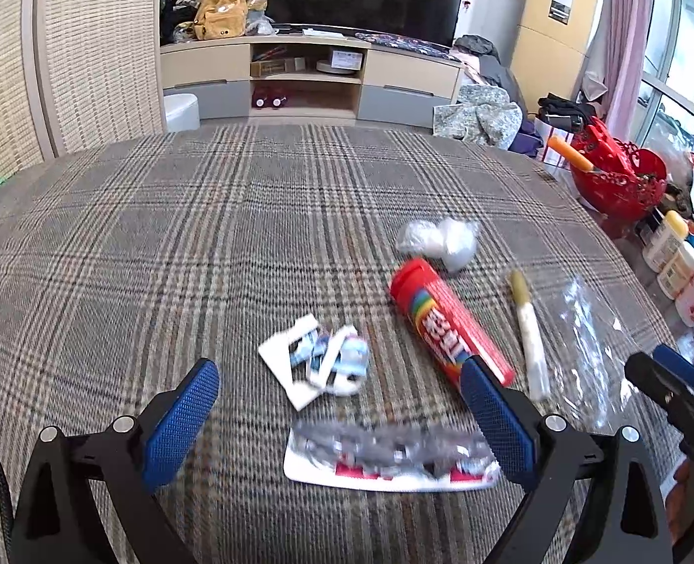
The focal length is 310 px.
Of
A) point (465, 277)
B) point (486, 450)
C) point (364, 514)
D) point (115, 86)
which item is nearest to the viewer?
point (364, 514)

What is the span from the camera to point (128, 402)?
125 millimetres

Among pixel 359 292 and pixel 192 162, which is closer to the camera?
pixel 359 292

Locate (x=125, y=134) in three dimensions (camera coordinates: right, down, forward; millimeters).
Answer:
(-610, -405, 606)

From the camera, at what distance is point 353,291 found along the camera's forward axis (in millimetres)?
200

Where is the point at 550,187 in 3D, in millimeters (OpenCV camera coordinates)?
(321, -145, 387)

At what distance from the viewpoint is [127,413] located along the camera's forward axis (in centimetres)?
12.1

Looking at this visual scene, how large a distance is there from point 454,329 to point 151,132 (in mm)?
1012

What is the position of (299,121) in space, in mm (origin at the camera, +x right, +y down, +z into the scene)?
(-224, -759, 1297)

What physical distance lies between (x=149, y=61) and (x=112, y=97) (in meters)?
0.20

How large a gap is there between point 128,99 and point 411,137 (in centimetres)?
76.3

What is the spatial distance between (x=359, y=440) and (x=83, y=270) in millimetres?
233

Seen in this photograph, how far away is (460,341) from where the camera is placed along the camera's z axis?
147 mm

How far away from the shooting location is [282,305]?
18.5 centimetres

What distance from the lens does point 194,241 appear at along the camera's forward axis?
210 millimetres

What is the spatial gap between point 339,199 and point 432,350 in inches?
6.37

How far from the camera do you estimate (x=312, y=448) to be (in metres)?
0.13

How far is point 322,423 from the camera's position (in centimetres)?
14.0

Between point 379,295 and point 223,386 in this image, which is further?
point 379,295

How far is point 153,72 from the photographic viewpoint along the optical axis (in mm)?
623

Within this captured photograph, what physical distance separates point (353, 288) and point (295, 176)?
0.15m

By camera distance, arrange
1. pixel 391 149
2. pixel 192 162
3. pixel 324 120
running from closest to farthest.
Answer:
1. pixel 192 162
2. pixel 391 149
3. pixel 324 120
